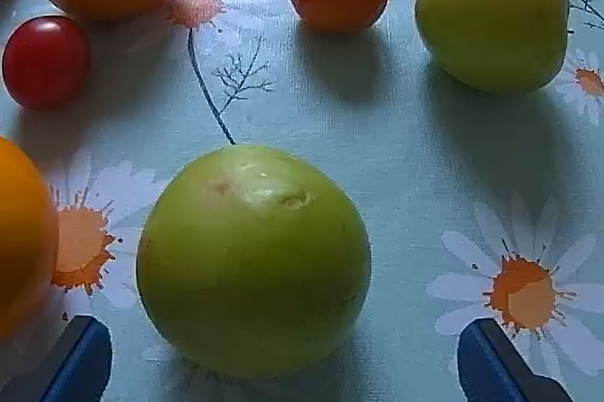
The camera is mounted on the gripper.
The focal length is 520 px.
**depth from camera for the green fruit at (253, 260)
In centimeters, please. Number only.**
9.3

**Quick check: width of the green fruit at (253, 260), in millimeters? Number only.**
48

